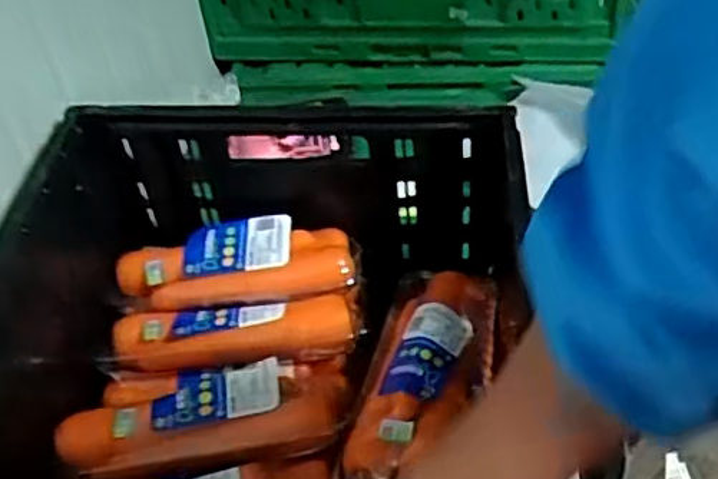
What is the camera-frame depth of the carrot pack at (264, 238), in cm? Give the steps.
Edge pixels: (115, 272), (356, 253)
Real span parallel to the image plane ≈ 22.8 cm
Apparent span = √((356 - 115)² + (272 - 253)²) = 242 px
Focal length ≈ 800 px
Distance = focal length × real span / apparent span = 800 × 22.8 / 242 = 75.4 cm
